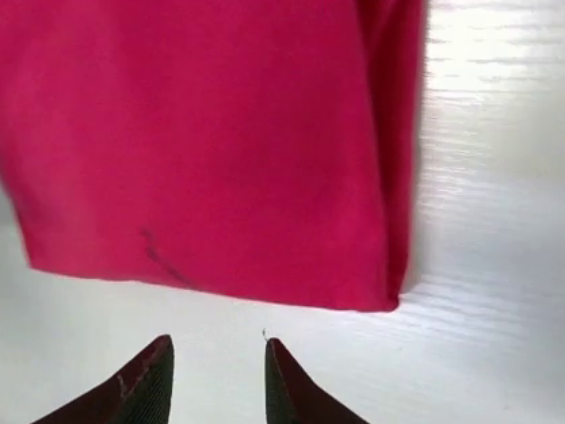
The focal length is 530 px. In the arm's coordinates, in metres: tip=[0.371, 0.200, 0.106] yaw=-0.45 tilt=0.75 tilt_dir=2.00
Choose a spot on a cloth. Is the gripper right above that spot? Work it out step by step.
Cloth: at (194, 125)
Spot straight below the gripper: (346, 261)
Offset right in the image: about -0.067 m
Offset up in the image: about 0.047 m
Image right, in the arm's axes = (cos(yaw), sin(yaw)) = (cos(-0.45), sin(-0.45)) = (0.900, -0.435)
Image up, in the arm's axes = (-sin(yaw), cos(yaw)) = (0.435, 0.900)
Move = offset right * image right + offset up * image up = -0.067 * (0.900, -0.435) + 0.047 * (0.435, 0.900) = (-0.040, 0.071) m
New position = tip + move = (0.371, 0.200) + (-0.040, 0.071) = (0.331, 0.271) m
Distance to move = sqrt((-0.040)^2 + 0.071^2) = 0.081 m
Lined up (within 0.02 m)? 0.081 >= 0.02, so no
